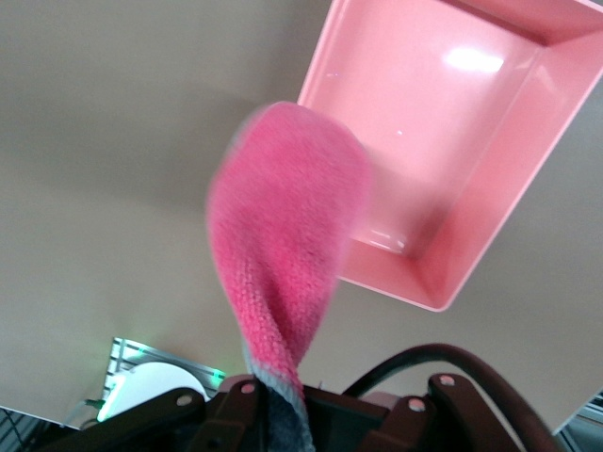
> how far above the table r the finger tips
13.0 inches
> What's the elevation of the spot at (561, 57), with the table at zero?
1.3 inches
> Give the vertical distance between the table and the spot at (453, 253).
2.0 inches
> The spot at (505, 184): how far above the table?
2.6 inches
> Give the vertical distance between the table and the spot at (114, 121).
0.0 inches
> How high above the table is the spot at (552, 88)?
1.9 inches
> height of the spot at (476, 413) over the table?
15.2 inches
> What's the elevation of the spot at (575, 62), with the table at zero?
2.3 inches
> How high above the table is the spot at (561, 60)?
1.4 inches
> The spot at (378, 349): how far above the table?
0.0 inches
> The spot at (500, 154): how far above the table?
1.0 inches
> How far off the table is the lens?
17.9 inches
